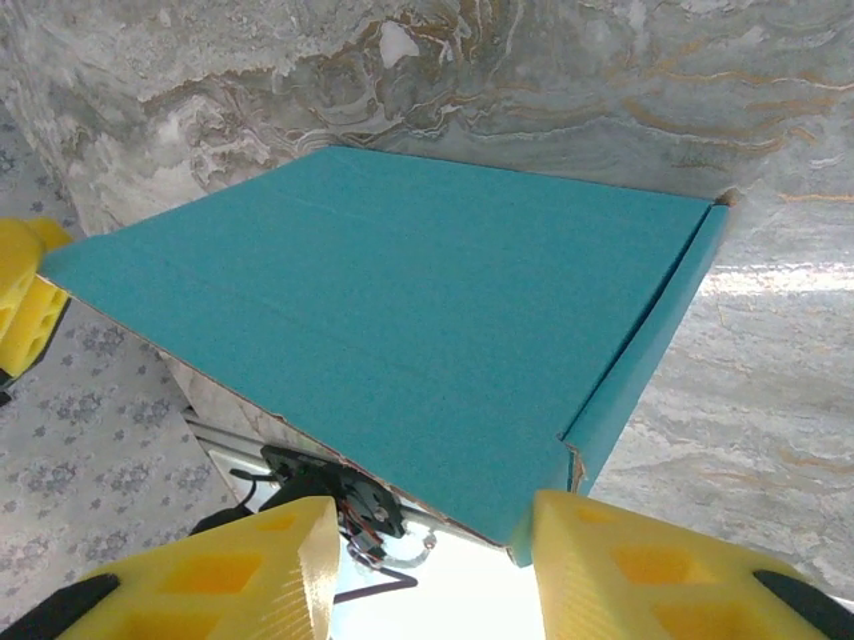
[request] Give the sideways, vertical and forward/back distances from the fingertips to the paper box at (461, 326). I need it in centimetres.
[reply] Roughly 0.8 cm right, 1.1 cm up and 5.7 cm forward.
[request] Give the sideways, vertical and forward/back distances from the fingertips to the blue edge strip. I need it in centimetres.
[reply] Roughly 3.4 cm right, 0.3 cm up and 2.0 cm forward.
